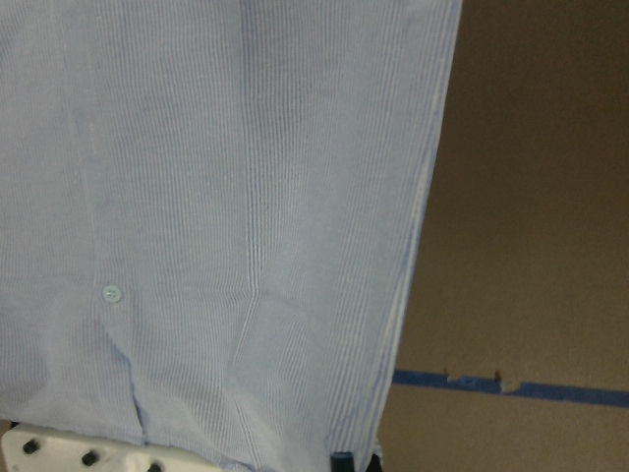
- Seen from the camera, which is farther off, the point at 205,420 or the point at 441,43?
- The point at 205,420.
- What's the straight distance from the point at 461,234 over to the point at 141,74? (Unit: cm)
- roughly 19.2 cm
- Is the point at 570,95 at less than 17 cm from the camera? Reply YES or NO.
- NO.
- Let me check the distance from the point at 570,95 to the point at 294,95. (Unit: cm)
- My estimate is 13.7 cm.
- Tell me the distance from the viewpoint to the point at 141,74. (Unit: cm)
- 23.7 cm.
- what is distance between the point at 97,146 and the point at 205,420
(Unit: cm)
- About 16.0 cm apart.
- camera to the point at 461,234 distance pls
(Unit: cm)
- Estimated at 25.4 cm.
